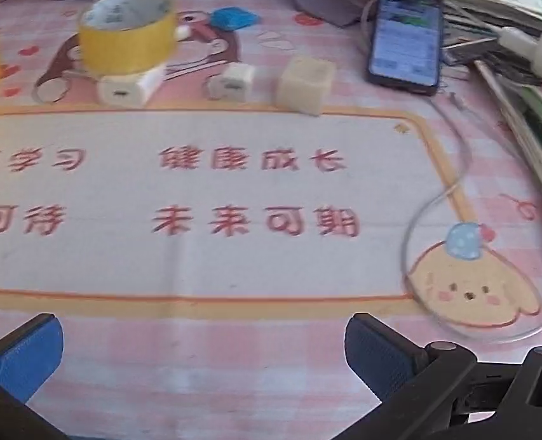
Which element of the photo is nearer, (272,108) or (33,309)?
(33,309)

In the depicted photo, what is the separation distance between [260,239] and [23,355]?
21.0cm

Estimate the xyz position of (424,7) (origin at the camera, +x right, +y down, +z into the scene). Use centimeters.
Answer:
(17.2, -22.6, 45.8)

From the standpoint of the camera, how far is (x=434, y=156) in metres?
0.38

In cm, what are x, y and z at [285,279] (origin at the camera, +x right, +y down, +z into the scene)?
(0.9, 3.5, 28.0)

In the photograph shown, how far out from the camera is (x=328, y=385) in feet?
0.78

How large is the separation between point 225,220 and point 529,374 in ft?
0.80

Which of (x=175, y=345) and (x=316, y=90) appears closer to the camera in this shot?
(x=175, y=345)

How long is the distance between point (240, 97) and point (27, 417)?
0.36 metres

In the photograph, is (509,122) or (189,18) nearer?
(509,122)

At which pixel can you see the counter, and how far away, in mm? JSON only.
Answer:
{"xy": [218, 311], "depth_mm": 260}

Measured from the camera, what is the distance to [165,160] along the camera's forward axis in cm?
34.1

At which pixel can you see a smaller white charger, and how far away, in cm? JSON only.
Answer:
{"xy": [237, 80], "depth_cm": 38.7}

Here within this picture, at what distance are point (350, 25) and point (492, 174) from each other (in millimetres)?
281

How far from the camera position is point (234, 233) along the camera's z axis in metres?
0.30

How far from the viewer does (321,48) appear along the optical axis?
0.49 meters

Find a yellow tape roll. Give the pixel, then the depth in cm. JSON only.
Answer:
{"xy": [129, 37], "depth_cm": 34.8}

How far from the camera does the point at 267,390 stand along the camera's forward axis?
0.23m

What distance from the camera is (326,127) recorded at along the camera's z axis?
1.276 feet

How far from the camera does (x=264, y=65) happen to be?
1.489 ft

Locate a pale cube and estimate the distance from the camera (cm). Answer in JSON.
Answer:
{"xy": [307, 85], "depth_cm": 38.4}
